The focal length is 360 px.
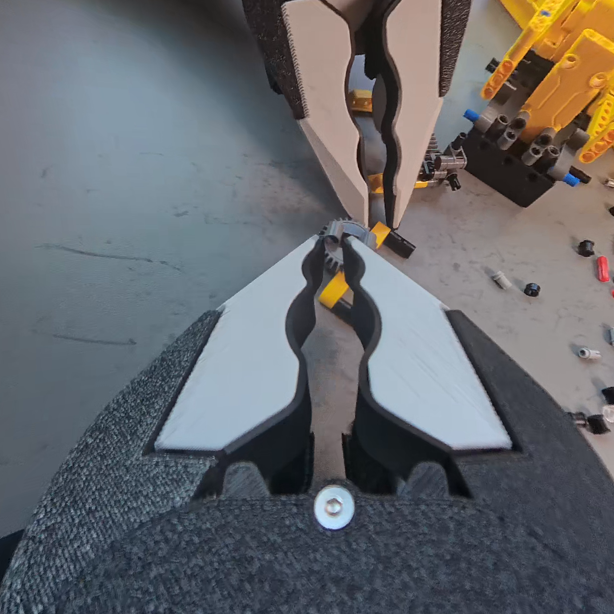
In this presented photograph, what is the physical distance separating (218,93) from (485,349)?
0.203 meters

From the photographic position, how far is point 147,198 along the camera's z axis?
0.578 ft

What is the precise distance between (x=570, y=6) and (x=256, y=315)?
0.854 feet

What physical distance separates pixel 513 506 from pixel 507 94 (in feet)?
0.699

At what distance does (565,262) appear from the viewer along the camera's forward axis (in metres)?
0.198

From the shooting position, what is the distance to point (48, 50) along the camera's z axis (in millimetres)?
195

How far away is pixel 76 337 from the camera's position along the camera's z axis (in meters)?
0.153

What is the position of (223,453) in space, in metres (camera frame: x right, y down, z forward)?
(-0.014, 0.025, 0.067)

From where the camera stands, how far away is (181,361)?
0.276 ft

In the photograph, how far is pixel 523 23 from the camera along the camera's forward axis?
0.856 feet

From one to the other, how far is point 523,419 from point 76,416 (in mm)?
149

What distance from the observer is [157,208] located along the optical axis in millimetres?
175

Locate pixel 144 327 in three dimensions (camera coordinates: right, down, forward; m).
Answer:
(-0.067, 0.007, 0.158)

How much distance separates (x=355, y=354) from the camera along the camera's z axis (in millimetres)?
165

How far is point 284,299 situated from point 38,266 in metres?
0.122

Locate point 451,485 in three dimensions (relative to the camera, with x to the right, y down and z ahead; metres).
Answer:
(0.025, 0.030, 0.062)

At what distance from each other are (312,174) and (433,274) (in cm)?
8.6

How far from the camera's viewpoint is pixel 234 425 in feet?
0.231
